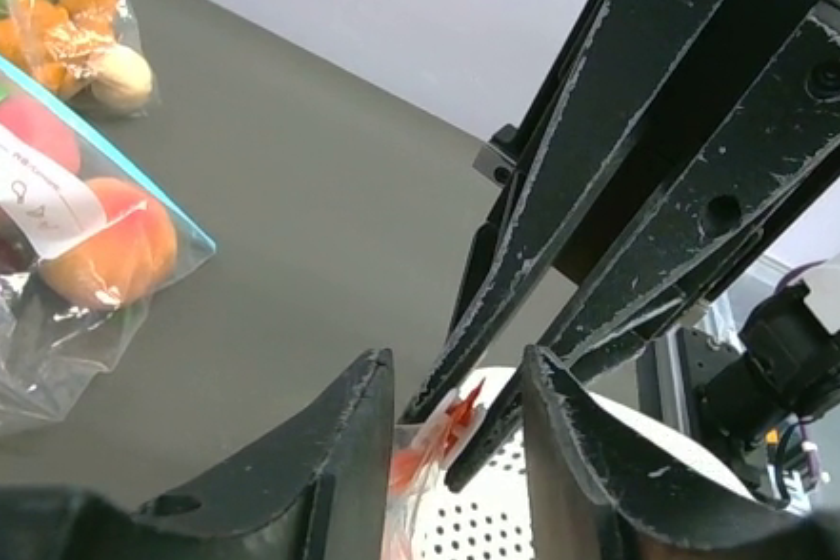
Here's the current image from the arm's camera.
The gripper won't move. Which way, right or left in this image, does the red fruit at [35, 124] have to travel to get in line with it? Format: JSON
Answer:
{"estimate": "right"}
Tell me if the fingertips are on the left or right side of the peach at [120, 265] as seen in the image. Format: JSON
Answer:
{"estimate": "right"}
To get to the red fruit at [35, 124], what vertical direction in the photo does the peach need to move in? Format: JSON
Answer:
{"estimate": "up"}
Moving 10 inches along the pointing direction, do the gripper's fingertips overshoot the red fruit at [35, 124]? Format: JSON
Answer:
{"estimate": true}
